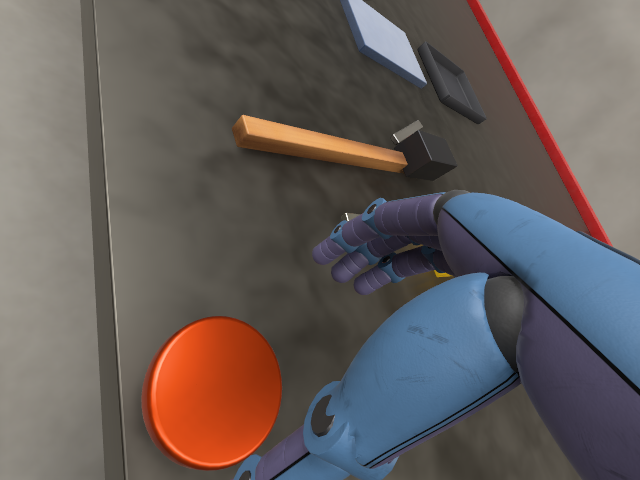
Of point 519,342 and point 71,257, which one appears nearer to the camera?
point 519,342

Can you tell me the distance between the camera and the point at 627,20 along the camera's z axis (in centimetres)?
222.0

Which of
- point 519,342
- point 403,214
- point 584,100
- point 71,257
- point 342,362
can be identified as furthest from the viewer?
point 584,100

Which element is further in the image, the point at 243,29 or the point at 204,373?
the point at 243,29

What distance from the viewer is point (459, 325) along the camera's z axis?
0.262 ft

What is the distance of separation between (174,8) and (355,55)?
36.1cm

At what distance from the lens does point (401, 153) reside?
561mm

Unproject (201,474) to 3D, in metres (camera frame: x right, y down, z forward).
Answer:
(-0.076, 0.151, 0.229)

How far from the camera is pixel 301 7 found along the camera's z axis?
0.596 metres

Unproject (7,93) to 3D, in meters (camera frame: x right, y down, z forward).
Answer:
(-1.004, -0.471, 1.146)

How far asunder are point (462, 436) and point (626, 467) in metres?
0.427

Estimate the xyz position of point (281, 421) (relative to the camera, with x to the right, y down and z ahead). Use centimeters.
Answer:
(-3.0, 14.2, 27.9)

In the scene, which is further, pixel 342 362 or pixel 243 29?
pixel 243 29

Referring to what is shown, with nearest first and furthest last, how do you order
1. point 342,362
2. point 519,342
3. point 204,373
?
point 519,342, point 204,373, point 342,362

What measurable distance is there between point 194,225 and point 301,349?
0.143 m

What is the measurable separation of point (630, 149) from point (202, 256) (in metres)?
2.813

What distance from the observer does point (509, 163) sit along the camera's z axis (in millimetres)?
1085

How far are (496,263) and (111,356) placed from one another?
9.54 inches

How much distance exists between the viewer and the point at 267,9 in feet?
1.710

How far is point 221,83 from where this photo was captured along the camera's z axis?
392 mm

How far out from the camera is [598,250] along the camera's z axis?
0.077 m

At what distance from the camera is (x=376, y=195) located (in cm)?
50.8
